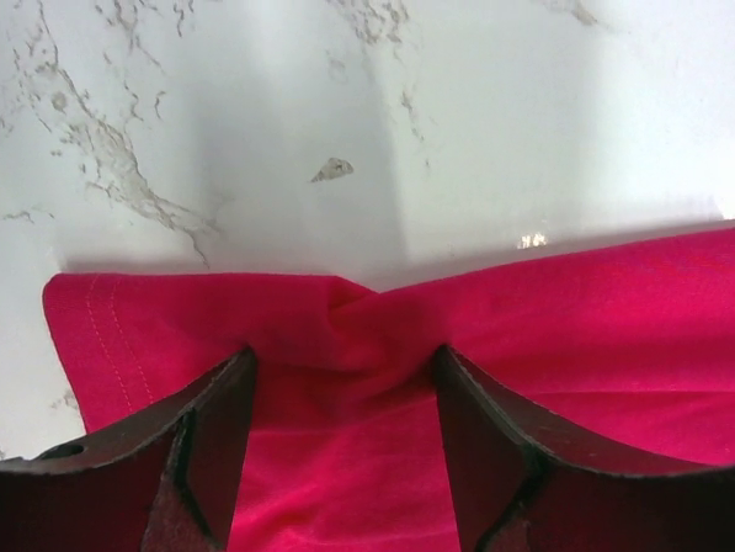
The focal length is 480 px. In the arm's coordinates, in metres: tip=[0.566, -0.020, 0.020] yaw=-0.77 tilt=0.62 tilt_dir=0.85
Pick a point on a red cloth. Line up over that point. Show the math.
Red cloth: at (616, 338)
Spot straight below the gripper: (342, 358)
Offset right in the picture: about 0.082 m
Offset up in the picture: about 0.007 m
Picture right, in the arm's axes = (cos(yaw), sin(yaw)) = (cos(-0.77), sin(-0.77)) = (0.718, -0.696)
Picture up, in the arm's axes = (-sin(yaw), cos(yaw)) = (0.696, 0.718)
Move = offset right * picture right + offset up * picture up = 0.082 * (0.718, -0.696) + 0.007 * (0.696, 0.718) = (0.064, -0.052) m
Target = tip + move = (0.566, -0.020) + (0.064, -0.052) = (0.630, -0.072) m
Length of the move = sqrt(0.064^2 + (-0.052)^2) = 0.082 m
Lined up to begin with (within 0.02 m)? 0.082 >= 0.02, so no
